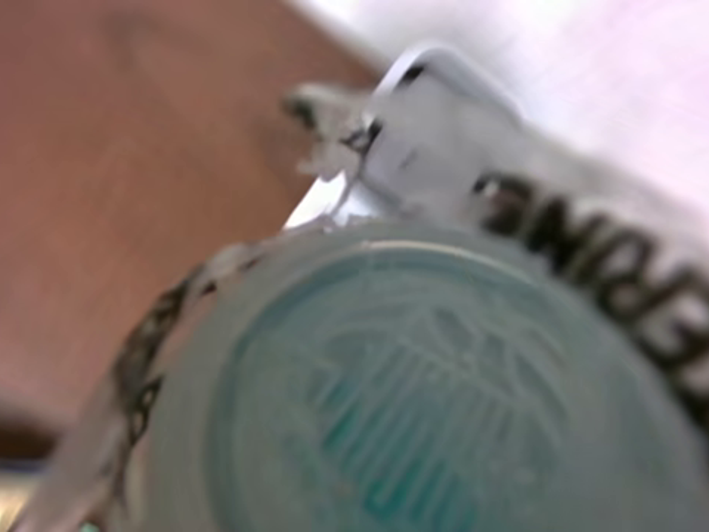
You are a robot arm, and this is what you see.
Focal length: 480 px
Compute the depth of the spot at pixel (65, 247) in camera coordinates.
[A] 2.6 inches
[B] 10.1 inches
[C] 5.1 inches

B

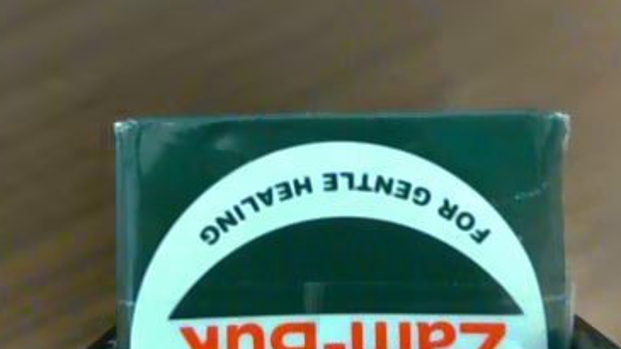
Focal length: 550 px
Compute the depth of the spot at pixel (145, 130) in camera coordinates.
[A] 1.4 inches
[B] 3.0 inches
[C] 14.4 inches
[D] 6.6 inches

B

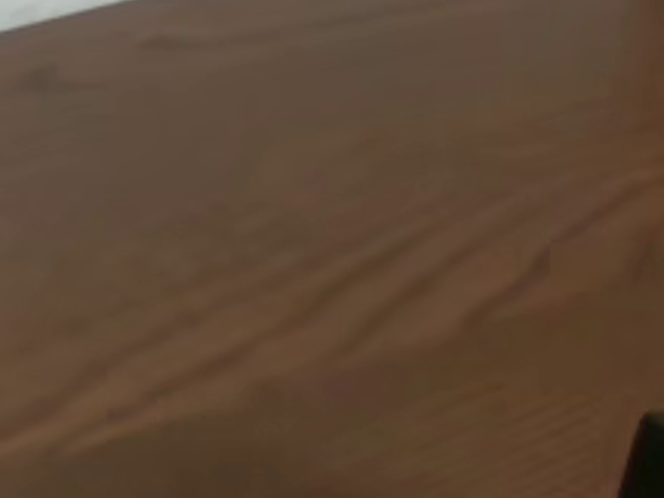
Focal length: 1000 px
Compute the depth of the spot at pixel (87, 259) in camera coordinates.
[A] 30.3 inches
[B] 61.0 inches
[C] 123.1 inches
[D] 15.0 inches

D

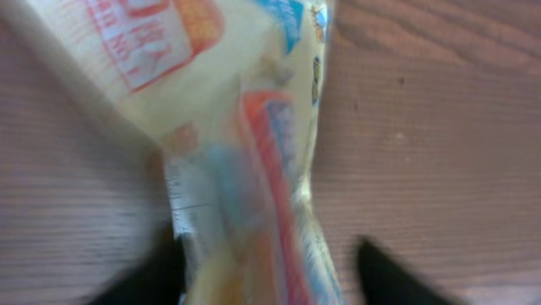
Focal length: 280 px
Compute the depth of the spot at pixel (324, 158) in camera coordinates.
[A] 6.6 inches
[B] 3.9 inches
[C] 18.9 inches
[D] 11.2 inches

A

